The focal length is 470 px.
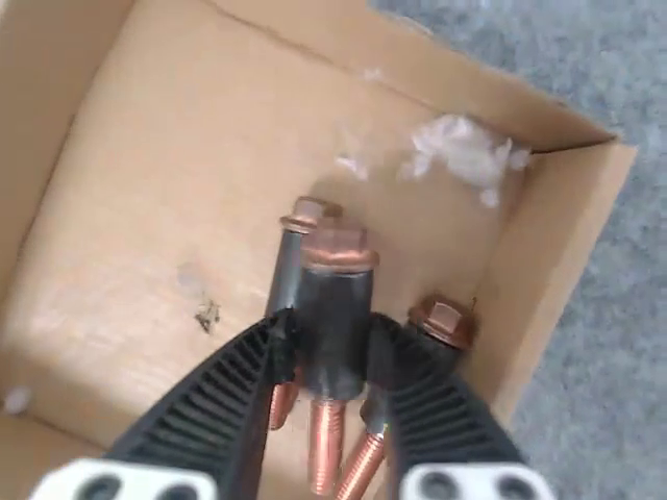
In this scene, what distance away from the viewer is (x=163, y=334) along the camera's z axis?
0.154 meters

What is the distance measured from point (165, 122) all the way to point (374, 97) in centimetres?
6.7

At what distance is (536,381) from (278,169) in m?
0.108

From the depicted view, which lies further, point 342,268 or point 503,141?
point 503,141

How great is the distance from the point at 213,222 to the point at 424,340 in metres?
0.076

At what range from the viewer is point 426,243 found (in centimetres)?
15.0

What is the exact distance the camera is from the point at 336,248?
114 mm

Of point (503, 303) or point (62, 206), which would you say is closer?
point (503, 303)

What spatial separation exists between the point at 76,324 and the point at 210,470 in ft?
0.334

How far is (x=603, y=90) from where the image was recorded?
0.492 feet

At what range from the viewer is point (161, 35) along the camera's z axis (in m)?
0.150

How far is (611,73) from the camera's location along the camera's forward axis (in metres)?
0.150

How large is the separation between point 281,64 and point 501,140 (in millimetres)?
72

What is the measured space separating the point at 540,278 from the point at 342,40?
8.1 cm

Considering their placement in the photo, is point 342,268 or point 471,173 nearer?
point 342,268

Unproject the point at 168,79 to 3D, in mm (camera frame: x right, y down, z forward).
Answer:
(-56, -55, 151)

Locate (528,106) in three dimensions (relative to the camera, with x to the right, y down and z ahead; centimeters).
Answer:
(4.6, -3.6, 11.6)

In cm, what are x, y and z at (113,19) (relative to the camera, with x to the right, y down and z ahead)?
(-7.0, -7.0, 14.2)

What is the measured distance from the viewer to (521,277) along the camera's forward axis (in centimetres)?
12.5

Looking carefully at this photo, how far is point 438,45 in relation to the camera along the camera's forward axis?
0.368 ft

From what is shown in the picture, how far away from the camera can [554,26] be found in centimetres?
15.0
